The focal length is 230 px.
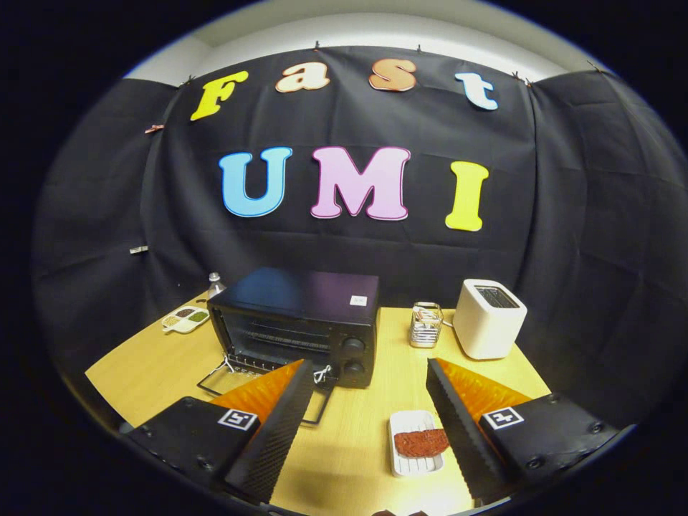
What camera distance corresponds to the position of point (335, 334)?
0.361 metres

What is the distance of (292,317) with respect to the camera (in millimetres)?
369

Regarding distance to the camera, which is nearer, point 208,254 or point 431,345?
point 431,345

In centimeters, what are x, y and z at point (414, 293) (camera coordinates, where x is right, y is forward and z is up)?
(28.0, 89.7, -16.2)

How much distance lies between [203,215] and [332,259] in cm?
60.6

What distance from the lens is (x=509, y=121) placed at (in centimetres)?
66.4

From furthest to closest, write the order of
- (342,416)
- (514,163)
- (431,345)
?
(514,163), (431,345), (342,416)

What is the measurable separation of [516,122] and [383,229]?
2.859ft

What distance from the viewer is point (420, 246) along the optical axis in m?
0.848

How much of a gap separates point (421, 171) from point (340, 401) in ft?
2.794

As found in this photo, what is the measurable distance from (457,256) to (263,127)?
3.260 feet

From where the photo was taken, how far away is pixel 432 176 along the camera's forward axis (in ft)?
2.575

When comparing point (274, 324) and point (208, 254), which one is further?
point (208, 254)

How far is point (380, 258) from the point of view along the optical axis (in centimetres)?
87.4

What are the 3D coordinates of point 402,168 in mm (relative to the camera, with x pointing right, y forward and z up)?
(206, 789, 380)

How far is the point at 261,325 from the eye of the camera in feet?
1.773

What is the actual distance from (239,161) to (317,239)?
50.3 cm

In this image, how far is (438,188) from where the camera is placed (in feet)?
2.604

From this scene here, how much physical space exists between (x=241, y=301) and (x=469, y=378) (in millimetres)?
412

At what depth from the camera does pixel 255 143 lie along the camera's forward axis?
0.801 meters

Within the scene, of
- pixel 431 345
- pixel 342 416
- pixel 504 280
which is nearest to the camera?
pixel 342 416

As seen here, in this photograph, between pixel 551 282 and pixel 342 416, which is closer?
pixel 342 416

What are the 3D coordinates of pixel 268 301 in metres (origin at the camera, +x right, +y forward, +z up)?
(-0.143, 0.418, -0.091)
